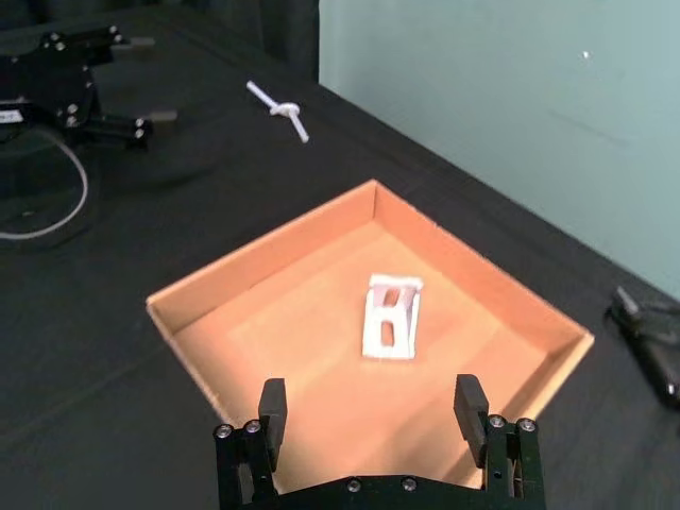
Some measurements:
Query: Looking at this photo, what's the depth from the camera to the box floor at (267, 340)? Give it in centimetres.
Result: 28.9 centimetres.
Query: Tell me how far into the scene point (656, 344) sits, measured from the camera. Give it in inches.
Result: 11.4 inches.
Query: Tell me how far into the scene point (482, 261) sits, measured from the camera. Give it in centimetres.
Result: 30.5 centimetres.
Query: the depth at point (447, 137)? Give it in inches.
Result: 31.4 inches.
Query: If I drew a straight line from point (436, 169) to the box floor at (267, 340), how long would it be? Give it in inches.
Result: 10.2 inches.
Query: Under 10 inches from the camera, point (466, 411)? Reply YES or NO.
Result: YES.
